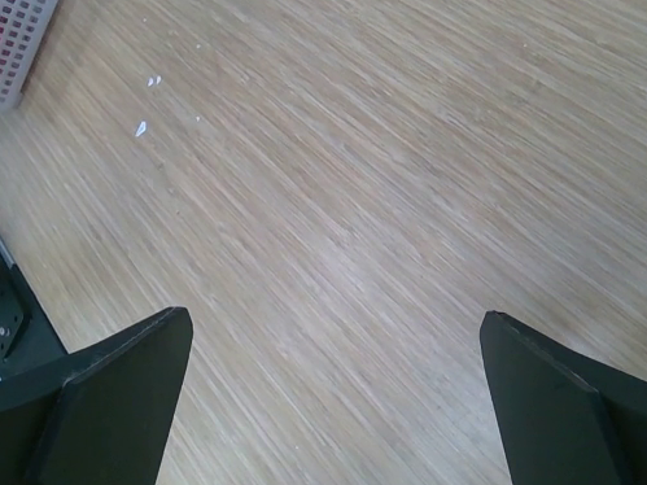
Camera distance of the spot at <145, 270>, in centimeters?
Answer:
43.7 centimeters.
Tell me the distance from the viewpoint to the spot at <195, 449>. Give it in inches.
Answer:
15.4 inches.
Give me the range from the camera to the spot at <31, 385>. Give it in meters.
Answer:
0.087 meters.
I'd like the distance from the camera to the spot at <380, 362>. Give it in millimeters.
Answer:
308 millimeters.
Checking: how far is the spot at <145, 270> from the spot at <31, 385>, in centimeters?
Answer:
36.5 centimeters.
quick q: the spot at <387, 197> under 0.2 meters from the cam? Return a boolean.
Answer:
False
